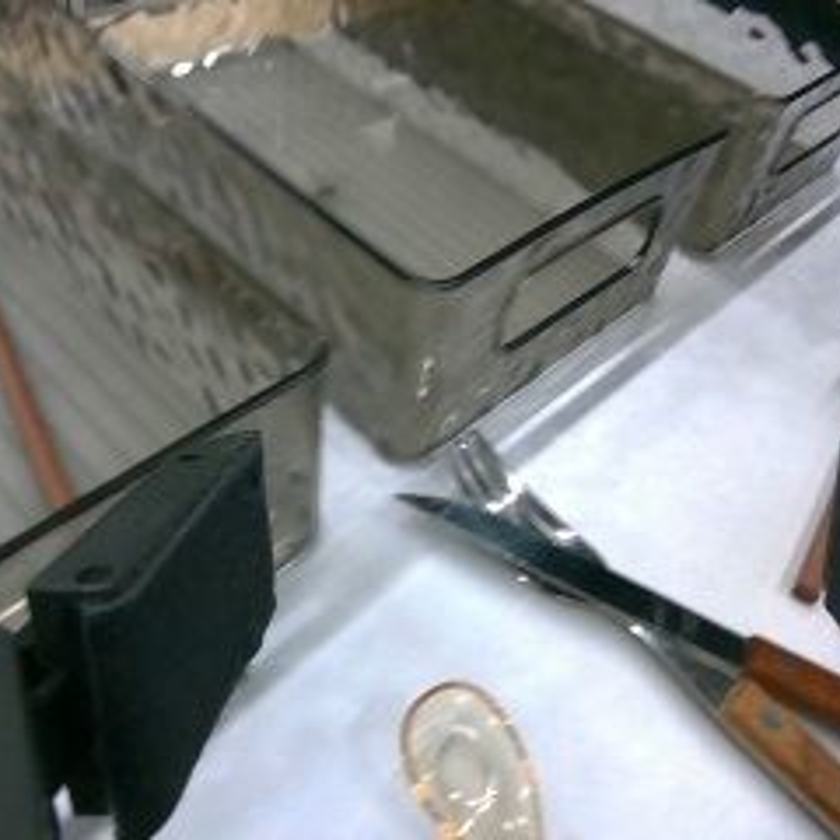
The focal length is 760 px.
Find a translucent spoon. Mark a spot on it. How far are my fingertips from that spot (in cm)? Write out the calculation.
Where the fingertips would meet: at (551, 471), depth ≈ 11.4 cm
Translucent spoon: at (474, 782), depth ≈ 18.6 cm
Ahead = object depth - fingertip depth = 18.6 - 11.4 = 7.2 cm
Right of the fingertips ≈ -1.3 cm
Down from the fingertips ≈ 8.1 cm
Straight-line distance = √(ahead² + right² + down²) = √(7.2² + (-1.3)² + 8.1²) = 10.9 cm
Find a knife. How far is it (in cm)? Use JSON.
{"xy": [719, 663], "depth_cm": 20.6}
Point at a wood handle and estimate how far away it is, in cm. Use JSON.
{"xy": [827, 796], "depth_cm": 18.6}
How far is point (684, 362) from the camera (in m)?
0.299
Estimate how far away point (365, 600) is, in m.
0.212
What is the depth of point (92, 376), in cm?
24.3
